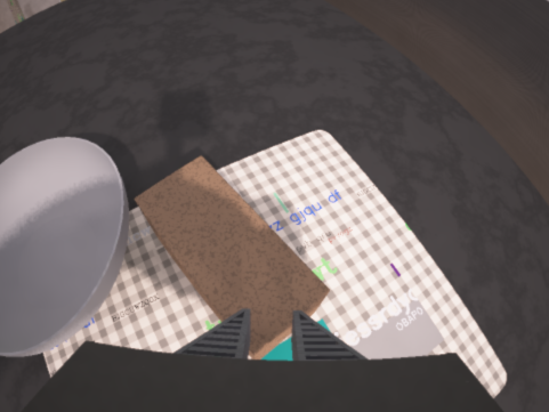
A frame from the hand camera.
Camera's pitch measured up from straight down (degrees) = 32
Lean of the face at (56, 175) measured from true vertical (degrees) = 43
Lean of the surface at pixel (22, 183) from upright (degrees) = 34
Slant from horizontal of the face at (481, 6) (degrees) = 90
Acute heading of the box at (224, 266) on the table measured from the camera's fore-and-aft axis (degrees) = 45
